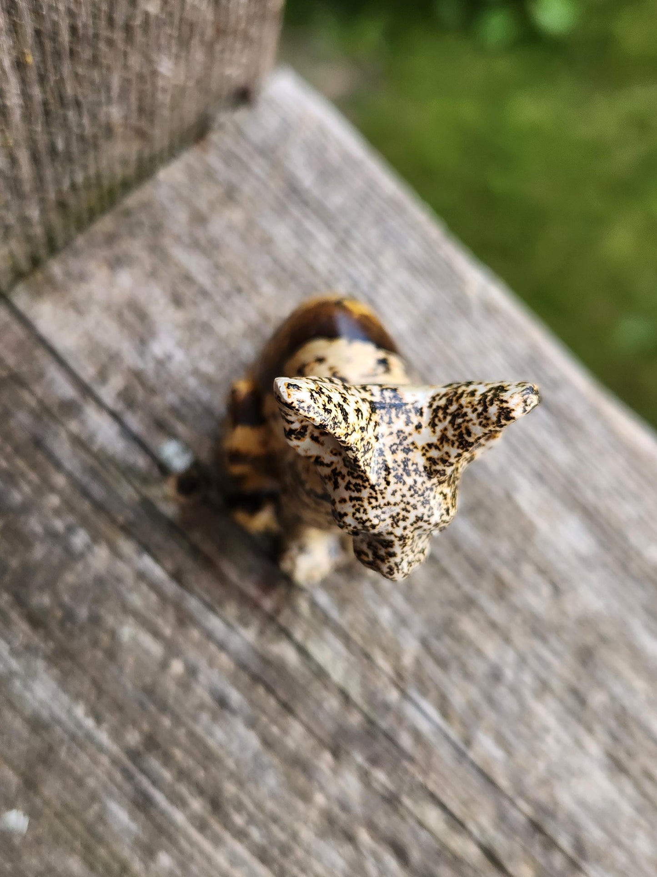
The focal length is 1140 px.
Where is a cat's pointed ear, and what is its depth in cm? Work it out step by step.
Pixel: (471, 419)
Edges: (424, 452), (529, 383)
Apparent size = √((529 − 424)² + (452 − 383)²) = 126 px
True size ≈ 2.1 cm
Distance = focal length × true size ÷ apparent size = 1140 × 2.1 ÷ 126 = 19.0 cm
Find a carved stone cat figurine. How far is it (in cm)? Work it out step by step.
Pixel: (352, 444)
Edges: (226, 457), (536, 402)
Apparent size = √((536 − 226)² + (457 − 402)²) = 315 px
True size ≈ 5.3 cm
Distance = focal length × true size ÷ apparent size = 1140 × 5.3 ÷ 315 = 19.2 cm
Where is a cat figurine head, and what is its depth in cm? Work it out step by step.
Pixel: (395, 453)
Edges: (298, 474), (537, 401)
Apparent size = √((537 − 298)² + (474 − 401)²) = 250 px
True size ≈ 4.2 cm
Distance = focal length × true size ÷ apparent size = 1140 × 4.2 ÷ 250 = 19.2 cm
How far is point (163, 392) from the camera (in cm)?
23.1
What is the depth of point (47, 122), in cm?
20.2
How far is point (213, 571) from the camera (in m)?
0.23
